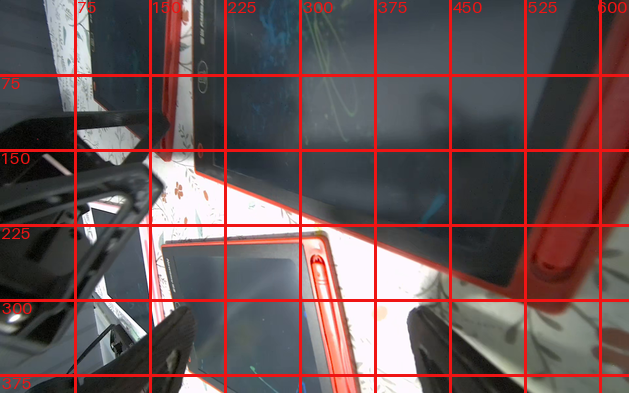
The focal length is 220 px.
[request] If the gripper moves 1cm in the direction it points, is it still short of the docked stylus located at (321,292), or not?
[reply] Yep
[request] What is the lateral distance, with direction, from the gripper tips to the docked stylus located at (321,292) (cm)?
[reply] 0.9cm right
